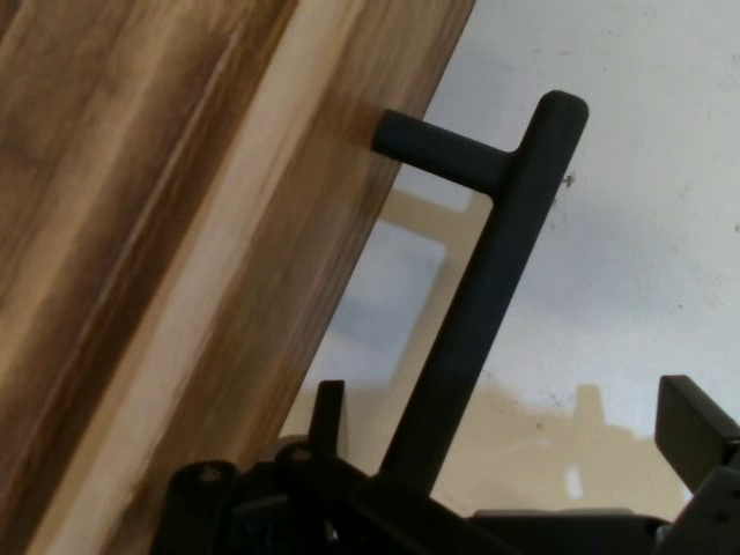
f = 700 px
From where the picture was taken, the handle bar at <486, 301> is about 19.6 cm away.
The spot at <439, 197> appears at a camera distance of 28.1 cm.
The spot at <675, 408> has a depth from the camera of 16.3 cm.
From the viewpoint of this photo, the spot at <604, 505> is 24.6 cm away.
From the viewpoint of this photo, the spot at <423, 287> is 27.4 cm away.
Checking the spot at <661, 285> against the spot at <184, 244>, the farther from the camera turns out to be the spot at <661, 285>.
